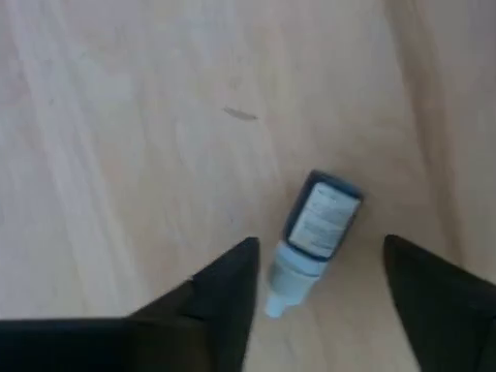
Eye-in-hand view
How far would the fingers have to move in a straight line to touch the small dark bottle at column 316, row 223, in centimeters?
About 1.4 centimeters.
